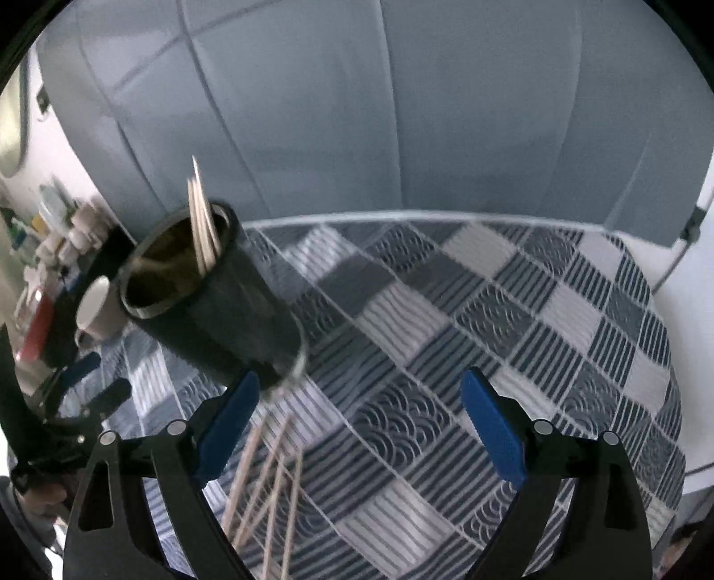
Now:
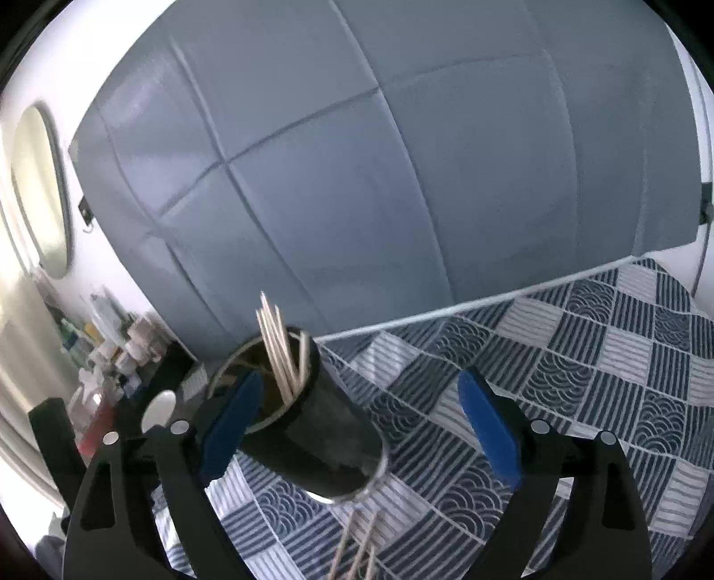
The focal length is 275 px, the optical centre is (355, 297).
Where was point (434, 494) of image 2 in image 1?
[348, 405]
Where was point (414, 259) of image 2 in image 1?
[369, 155]
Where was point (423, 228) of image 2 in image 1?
[385, 124]
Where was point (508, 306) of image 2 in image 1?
[460, 227]
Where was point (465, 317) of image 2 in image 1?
[412, 226]
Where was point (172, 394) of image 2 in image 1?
[107, 280]
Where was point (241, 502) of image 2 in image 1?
[162, 395]
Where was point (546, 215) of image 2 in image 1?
[523, 150]
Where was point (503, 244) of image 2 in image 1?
[469, 163]
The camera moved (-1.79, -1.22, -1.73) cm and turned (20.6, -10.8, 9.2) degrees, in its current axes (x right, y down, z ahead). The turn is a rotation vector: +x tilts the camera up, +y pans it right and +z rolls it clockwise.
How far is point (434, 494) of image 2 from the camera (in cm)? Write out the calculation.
Same point in image 1: (348, 405)
Lens distortion: too large to triangulate
Depth ≈ 20.2 cm
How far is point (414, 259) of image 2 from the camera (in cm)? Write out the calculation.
Same point in image 1: (369, 155)
Lens distortion: too large to triangulate
Depth ≈ 34.5 cm
